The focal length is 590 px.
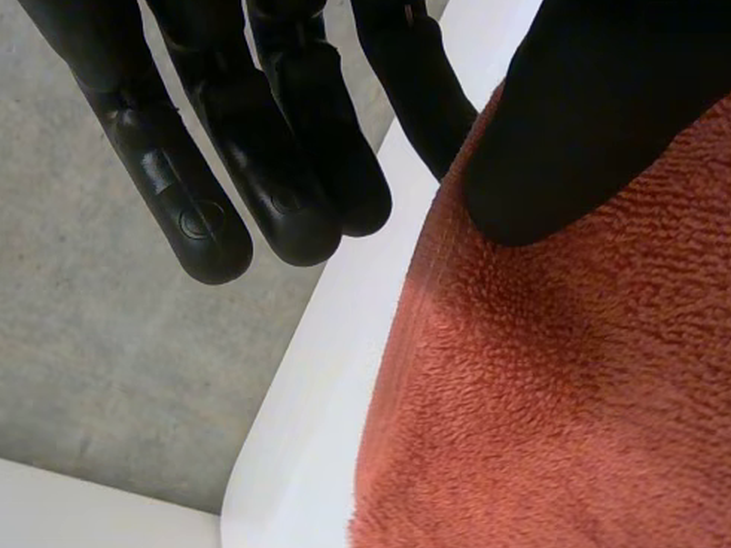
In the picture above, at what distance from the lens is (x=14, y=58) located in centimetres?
46.0

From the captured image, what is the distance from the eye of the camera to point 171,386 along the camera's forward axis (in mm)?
547

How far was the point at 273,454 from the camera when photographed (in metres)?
0.474

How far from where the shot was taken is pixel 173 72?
0.492 metres

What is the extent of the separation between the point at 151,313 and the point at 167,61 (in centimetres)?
22.0

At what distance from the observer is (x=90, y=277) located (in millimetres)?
509

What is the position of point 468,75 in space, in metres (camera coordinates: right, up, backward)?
(0.071, 0.138, -0.405)

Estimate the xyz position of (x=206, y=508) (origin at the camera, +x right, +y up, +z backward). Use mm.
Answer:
(-156, -230, -572)

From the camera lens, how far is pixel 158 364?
0.540 m

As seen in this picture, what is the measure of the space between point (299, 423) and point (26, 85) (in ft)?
1.138

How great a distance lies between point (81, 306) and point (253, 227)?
16.5 centimetres

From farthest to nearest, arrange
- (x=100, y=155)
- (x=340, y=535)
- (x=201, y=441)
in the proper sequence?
(x=201, y=441)
(x=100, y=155)
(x=340, y=535)

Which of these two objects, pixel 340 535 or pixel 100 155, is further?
pixel 100 155

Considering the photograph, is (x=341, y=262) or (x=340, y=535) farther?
(x=341, y=262)

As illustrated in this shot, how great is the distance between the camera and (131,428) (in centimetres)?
54.5

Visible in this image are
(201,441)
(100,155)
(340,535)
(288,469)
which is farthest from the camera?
(201,441)

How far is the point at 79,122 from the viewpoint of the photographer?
0.482 m

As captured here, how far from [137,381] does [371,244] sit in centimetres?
26.1

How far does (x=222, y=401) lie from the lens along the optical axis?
563 mm

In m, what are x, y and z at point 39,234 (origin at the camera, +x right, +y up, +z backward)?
(-0.275, 0.033, -0.491)

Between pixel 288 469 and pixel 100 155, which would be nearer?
pixel 288 469

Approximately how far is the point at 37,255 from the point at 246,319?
7.30 inches

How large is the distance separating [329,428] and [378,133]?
0.949 ft
